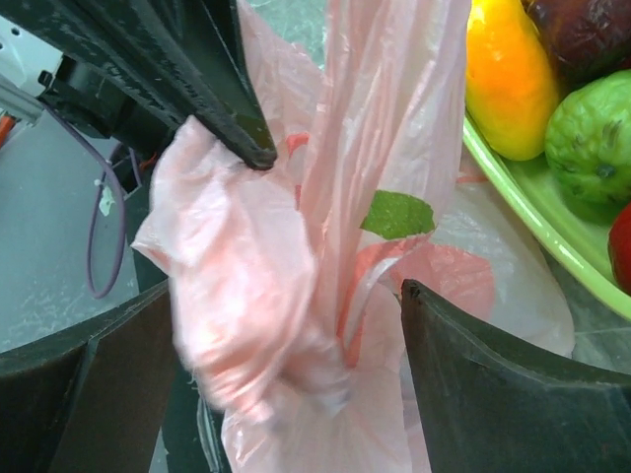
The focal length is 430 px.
Find the distance between the green fruit at <397, 215> and the bag at <277, 296>.
[A] 2.4 cm [B] 1.2 cm [C] 3.6 cm [D] 1.7 cm
Answer:
[C]
Q: distance between the spot at pixel <180, 227> and the spot at pixel <466, 178>?
[A] 229.4 cm [B] 110.8 cm [C] 53.5 cm [D] 25.9 cm
Answer:
[D]
Check whether the distance from the camera to the green fruit at <397, 215> exceeds 6 cm.
[A] No [B] Yes
Answer:
[B]
Determine whether the spot at pixel <567, 344> is positioned farther from the camera than the spot at pixel <54, 111>.
[A] Yes [B] No
Answer:
[B]
